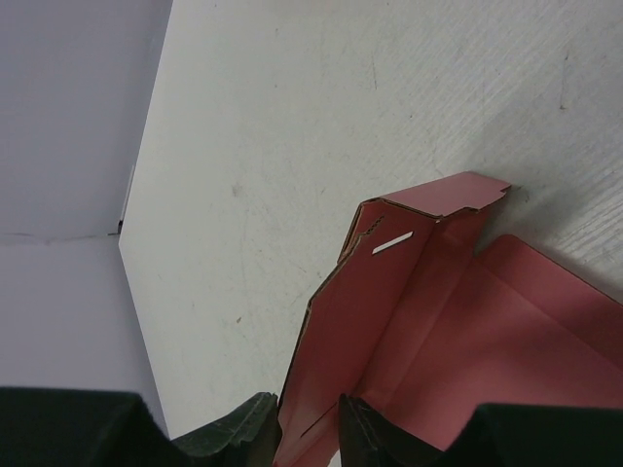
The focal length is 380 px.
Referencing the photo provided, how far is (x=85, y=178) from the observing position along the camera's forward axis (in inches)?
27.12

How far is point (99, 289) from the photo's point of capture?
76.4 cm

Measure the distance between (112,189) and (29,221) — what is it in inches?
6.41

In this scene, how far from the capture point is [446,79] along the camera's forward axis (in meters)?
0.17

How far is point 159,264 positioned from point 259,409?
540 millimetres

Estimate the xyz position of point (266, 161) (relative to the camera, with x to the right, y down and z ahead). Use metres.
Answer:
(-0.034, -0.055, 0.299)

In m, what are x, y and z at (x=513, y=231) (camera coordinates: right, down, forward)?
(0.083, 0.000, 0.155)

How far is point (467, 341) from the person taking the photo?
0.569 ft

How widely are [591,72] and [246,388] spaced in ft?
1.20

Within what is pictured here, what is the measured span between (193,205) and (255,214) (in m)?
0.15

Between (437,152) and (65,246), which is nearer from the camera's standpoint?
(437,152)

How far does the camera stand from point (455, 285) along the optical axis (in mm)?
176

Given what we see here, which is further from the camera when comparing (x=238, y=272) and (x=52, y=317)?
(x=52, y=317)

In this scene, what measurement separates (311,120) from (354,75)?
0.04 meters

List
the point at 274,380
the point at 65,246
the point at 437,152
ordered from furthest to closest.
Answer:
the point at 65,246
the point at 274,380
the point at 437,152

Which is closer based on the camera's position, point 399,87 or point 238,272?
point 399,87

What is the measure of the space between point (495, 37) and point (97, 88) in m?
0.57

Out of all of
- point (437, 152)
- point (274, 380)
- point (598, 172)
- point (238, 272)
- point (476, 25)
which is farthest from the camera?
point (238, 272)

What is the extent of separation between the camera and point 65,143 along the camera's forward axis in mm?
607

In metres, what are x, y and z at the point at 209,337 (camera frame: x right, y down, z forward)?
(-0.117, 0.123, 0.448)

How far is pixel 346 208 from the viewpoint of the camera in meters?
0.23

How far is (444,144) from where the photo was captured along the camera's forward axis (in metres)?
0.17

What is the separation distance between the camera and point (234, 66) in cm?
33.0
